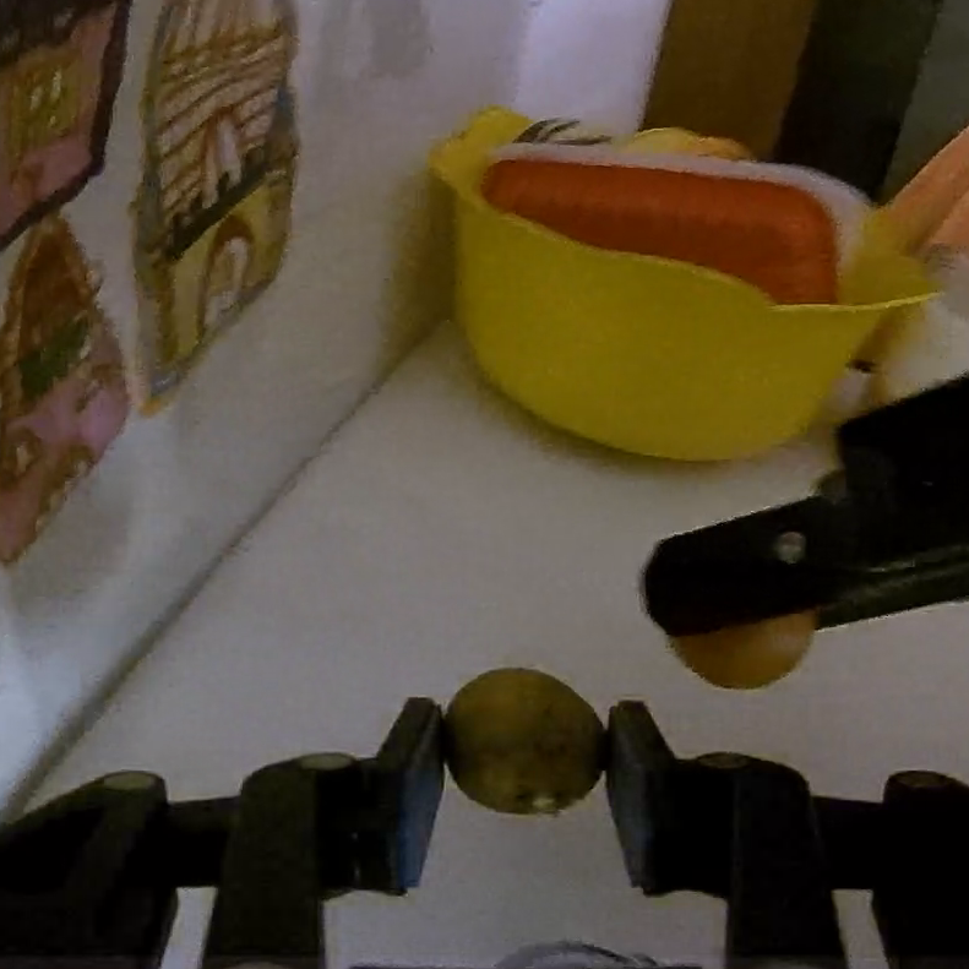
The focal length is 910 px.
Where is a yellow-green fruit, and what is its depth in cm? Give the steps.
Location: (518, 734)
Edge pixels: (524, 669), (524, 814)
Apparent size = 814 - 669 = 145 px
Actual size ≈ 2.5 cm
Distance from the camera = focal length * actual size / apparent size = 910 * 2.5 / 145 = 15.7 cm
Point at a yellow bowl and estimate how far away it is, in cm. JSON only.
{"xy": [662, 358], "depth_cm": 30.8}
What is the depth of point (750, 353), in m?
0.302
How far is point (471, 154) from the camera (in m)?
0.382
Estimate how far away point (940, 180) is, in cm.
64.7
